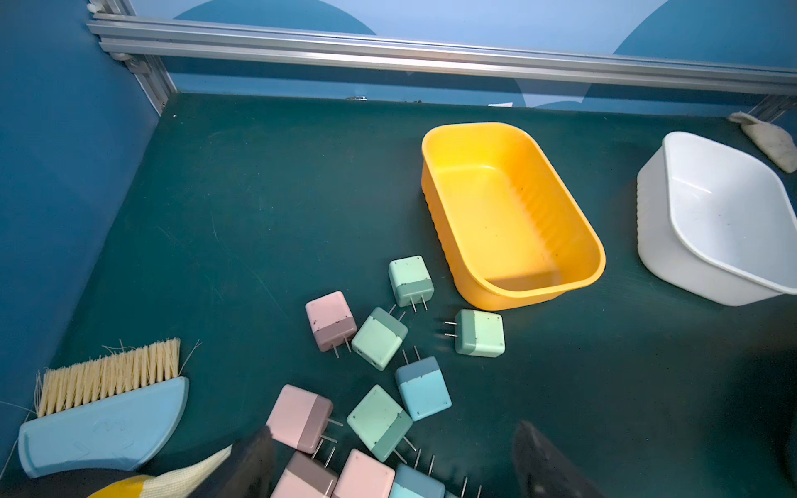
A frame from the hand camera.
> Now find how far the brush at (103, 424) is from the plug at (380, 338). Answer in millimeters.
approximately 238 mm
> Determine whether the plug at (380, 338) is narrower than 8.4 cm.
yes
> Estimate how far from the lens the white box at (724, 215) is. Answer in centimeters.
approximately 42.1 cm
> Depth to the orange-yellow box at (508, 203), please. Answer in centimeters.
approximately 39.0 cm
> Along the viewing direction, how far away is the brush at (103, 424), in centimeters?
approximately 23.0 cm
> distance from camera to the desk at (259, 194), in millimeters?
approximately 359 mm
